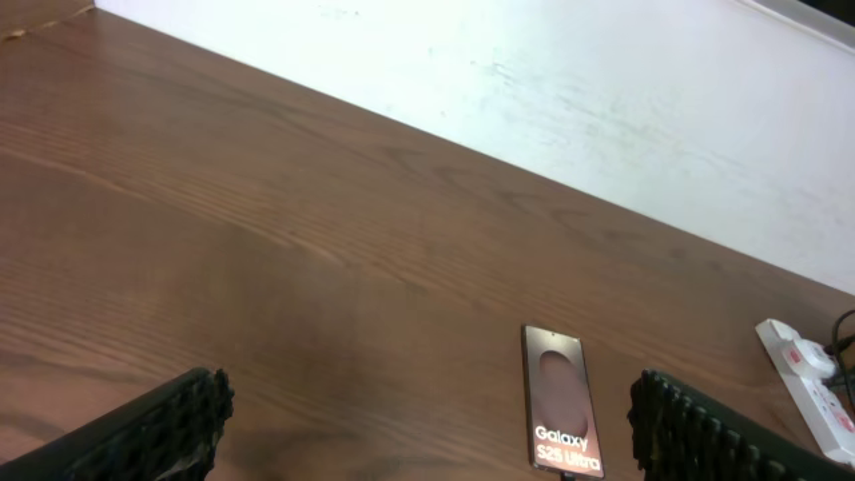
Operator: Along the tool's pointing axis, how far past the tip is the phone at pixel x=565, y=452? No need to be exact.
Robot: Still 22 centimeters.
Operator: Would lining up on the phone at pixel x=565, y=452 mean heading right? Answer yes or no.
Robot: Yes
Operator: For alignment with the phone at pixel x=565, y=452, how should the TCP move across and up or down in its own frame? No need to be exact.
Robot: Move 13 centimeters to the right and 30 centimeters down.
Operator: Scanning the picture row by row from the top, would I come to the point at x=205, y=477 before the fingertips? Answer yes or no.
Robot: No.
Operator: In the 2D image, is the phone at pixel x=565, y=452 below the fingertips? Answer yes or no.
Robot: Yes.
